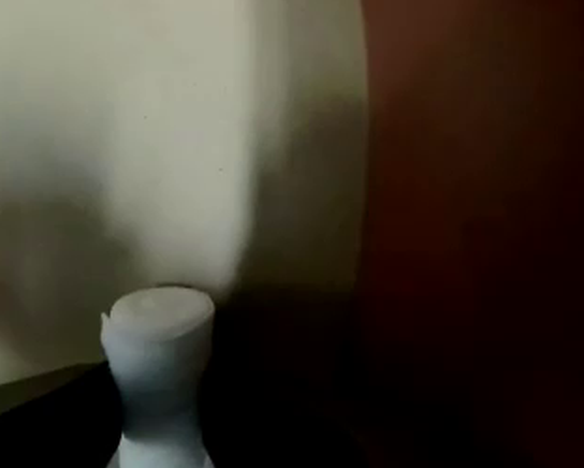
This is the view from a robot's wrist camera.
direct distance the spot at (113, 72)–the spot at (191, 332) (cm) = 10.5
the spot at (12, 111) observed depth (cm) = 7.5
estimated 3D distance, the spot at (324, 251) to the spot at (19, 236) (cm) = 13.2
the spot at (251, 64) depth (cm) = 10.1
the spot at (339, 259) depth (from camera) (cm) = 12.0
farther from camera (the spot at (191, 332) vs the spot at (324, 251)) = spot at (324, 251)
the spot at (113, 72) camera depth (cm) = 8.6
